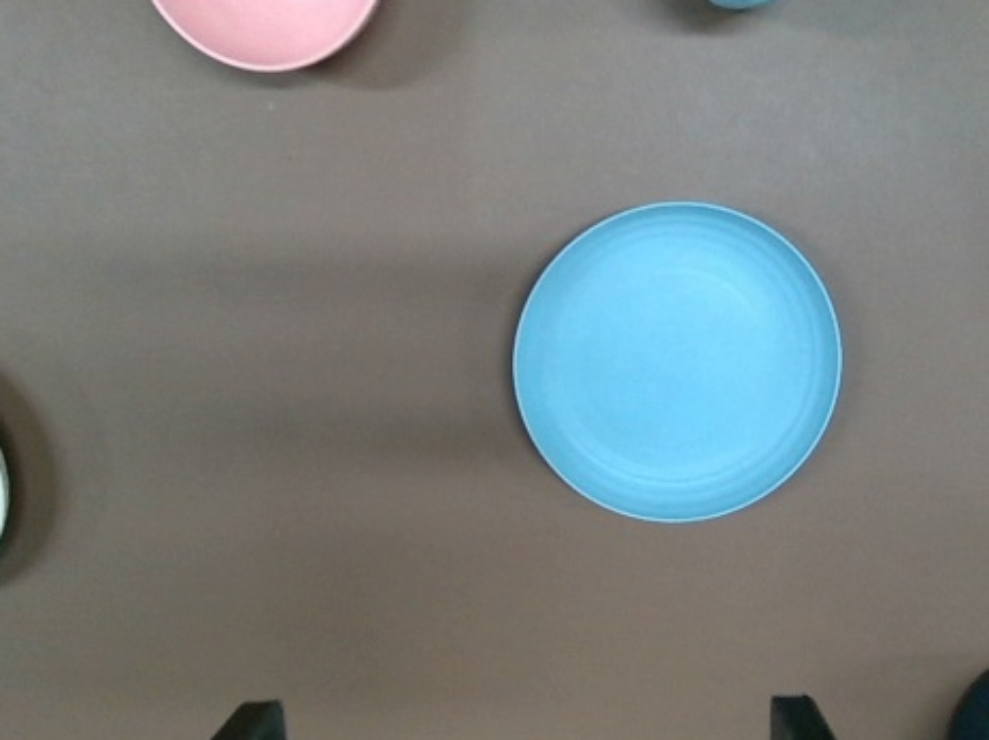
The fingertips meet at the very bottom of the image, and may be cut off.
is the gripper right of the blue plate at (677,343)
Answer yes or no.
no
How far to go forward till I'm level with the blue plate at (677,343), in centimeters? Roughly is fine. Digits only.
36
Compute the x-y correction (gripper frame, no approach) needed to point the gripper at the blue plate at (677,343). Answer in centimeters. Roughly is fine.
right 7, then up 6
